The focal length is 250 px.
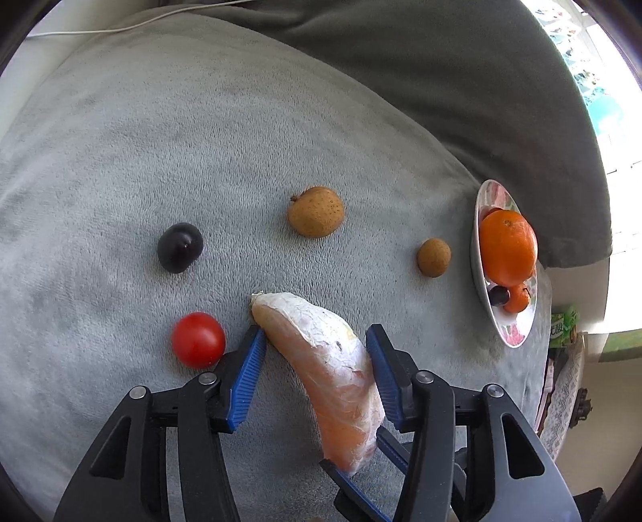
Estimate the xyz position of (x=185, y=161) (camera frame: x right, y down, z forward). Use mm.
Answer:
(-70, -56, 110)

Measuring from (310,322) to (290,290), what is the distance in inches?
1.04

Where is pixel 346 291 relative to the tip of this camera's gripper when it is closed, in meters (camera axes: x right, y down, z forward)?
(0.017, -0.021, 0.010)

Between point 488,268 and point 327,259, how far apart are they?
150 mm

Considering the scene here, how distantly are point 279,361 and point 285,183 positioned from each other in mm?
97

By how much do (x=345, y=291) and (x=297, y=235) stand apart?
1.65 inches

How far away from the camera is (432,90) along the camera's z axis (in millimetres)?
186

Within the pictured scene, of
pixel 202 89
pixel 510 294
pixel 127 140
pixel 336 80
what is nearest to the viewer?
pixel 127 140

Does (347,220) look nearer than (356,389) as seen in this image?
No

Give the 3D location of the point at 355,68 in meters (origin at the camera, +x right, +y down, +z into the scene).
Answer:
(0.039, -0.201, 0.188)

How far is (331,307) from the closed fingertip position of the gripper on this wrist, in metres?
0.016

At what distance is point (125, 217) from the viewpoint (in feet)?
0.306

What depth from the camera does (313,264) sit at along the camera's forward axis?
0.135 m

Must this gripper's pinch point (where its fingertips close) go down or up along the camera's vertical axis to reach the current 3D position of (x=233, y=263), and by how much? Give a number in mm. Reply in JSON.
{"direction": "up", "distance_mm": 37}

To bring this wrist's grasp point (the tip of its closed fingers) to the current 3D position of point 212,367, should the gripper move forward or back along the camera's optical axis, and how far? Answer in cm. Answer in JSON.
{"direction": "back", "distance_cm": 3.3}

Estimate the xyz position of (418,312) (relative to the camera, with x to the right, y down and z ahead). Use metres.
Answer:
(0.071, 0.031, 0.162)

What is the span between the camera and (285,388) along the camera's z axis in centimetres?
11.6

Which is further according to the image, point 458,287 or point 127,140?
point 458,287

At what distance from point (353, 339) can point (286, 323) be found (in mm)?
31

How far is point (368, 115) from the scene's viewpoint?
17.1 cm

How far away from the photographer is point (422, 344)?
0.526ft

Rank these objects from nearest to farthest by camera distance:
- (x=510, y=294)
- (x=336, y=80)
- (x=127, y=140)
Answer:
(x=127, y=140) < (x=336, y=80) < (x=510, y=294)

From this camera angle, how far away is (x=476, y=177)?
25.8 centimetres

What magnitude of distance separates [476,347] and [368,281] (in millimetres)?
144

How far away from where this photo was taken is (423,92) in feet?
0.630

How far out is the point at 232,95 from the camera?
0.408ft
